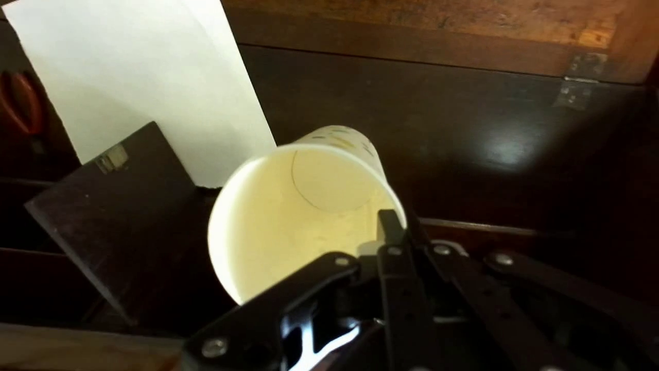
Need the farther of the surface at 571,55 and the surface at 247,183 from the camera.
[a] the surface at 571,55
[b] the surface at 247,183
[a] the surface at 571,55

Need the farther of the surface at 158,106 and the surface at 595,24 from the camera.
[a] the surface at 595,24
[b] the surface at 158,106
[b] the surface at 158,106

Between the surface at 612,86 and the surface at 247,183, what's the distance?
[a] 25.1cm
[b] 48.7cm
[b] 48.7cm

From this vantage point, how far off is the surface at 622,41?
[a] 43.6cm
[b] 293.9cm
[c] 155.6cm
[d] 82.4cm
[a] 43.6cm

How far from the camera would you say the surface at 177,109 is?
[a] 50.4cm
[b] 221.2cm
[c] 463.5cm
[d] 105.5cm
[a] 50.4cm

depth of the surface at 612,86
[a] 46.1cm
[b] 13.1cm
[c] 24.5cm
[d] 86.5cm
[a] 46.1cm

